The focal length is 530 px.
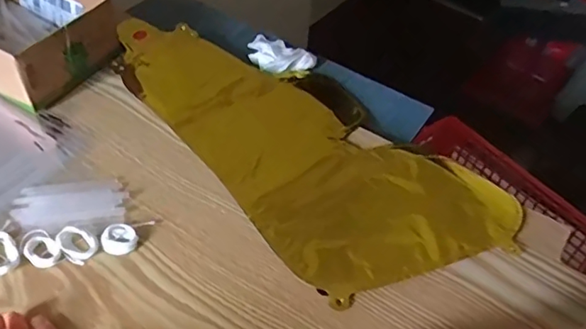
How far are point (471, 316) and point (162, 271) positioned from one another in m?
0.244

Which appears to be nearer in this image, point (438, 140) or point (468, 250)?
point (468, 250)

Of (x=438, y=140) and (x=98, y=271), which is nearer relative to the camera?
(x=98, y=271)

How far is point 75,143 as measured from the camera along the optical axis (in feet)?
1.663

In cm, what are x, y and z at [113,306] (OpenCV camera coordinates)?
(-13.6, 10.7, 40.0)

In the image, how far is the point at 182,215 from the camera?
459 millimetres

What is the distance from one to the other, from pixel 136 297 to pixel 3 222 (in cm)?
13.8

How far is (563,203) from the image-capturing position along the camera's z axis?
2.848 feet

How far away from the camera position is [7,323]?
36.8 cm

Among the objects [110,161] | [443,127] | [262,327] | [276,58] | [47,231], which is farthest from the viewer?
[443,127]

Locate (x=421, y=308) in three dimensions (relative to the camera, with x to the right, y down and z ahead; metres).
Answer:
(0.101, 0.112, 0.415)

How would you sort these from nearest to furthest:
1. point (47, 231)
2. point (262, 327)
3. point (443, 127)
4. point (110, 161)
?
1. point (262, 327)
2. point (47, 231)
3. point (110, 161)
4. point (443, 127)

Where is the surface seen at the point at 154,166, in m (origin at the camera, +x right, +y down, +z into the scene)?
(-0.128, 0.002, 0.492)

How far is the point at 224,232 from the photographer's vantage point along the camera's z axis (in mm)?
451

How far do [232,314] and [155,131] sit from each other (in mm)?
208

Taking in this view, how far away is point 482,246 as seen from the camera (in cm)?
45.5

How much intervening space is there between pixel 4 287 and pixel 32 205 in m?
0.074

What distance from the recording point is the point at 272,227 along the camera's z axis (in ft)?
1.482

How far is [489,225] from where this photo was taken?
470 millimetres

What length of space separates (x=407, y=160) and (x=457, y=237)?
90mm

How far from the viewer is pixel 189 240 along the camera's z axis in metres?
0.444

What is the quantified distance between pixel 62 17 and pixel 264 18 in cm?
123.5
